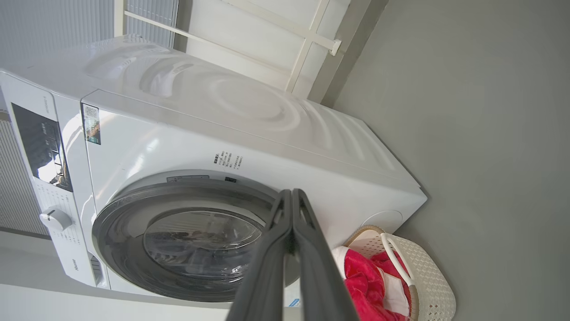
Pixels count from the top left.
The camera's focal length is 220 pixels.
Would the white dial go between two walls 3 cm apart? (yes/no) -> No.
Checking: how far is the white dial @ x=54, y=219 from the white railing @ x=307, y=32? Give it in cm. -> 115.8
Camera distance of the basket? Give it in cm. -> 36.5
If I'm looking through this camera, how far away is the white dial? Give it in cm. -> 44.5
